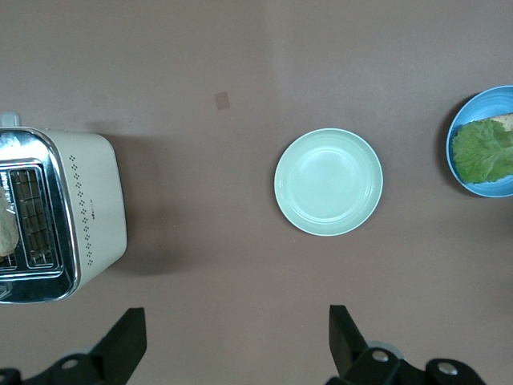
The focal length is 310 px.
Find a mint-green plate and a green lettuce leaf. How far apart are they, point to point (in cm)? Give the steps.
Mint-green plate: at (329, 176), depth ~ 58.2 cm
Green lettuce leaf: at (482, 143), depth ~ 54.4 cm
Difference in the image plane ~ 26.9 cm
Depth difference = 58.2 - 54.4 = 3.8 cm
Distance = sqrt(difference in the image plane**2 + depth difference**2) = sqrt(26.9**2 + 3.8**2) = 27.2 cm
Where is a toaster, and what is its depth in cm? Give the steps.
Pixel: (62, 224)
Opposite edges: (63, 131), (63, 297)
Span in pixels = 297 - 131 = 166 px
Physical span ~ 24.2 cm
Distance from the camera = focal length * physical span / span in pixels = 310 * 24.2 / 166 = 45.2 cm
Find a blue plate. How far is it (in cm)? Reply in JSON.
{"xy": [494, 102], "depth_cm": 56.0}
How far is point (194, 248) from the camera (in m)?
0.616
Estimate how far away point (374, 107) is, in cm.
56.9
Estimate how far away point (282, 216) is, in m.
0.603
